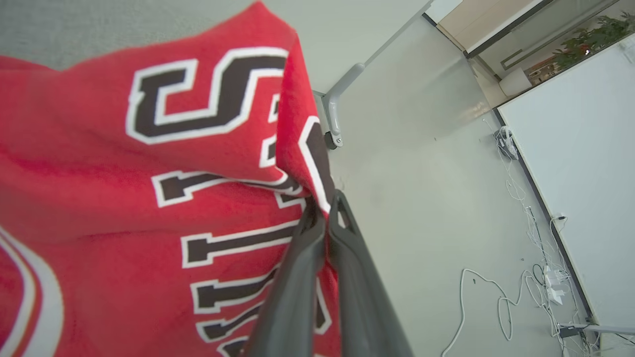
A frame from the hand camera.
measured depth of the spot at pixel (551, 305): 1.76 m
the spot at pixel (570, 81) depth (from camera): 2.53 m
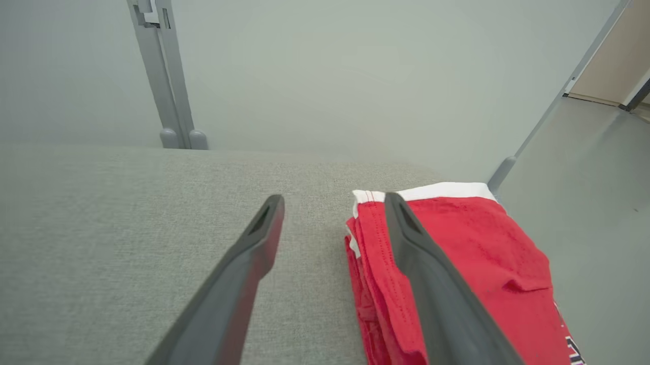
measured depth of the spot at pixel (141, 199): 0.27 m
the spot at pixel (99, 296) depth (from camera): 0.19 m
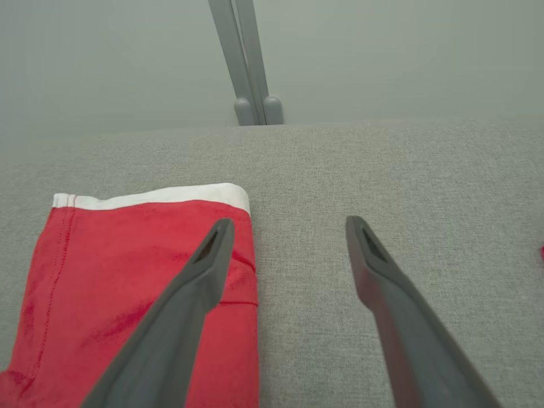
measured depth of the spot at pixel (420, 133): 0.31 m
the spot at pixel (52, 313) depth (from camera): 0.18 m
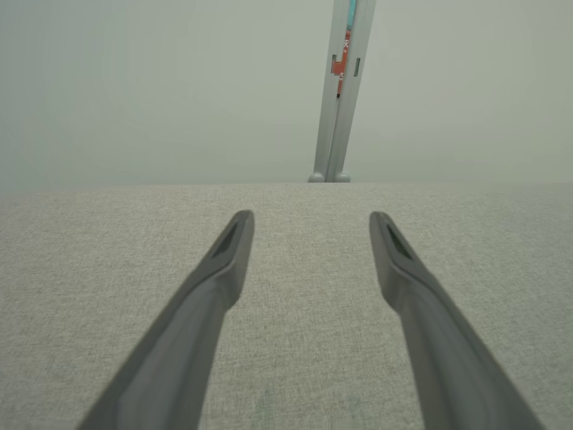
measured depth of the spot at pixel (347, 315): 0.21 m
the spot at pixel (381, 70) depth (from camera): 0.59 m
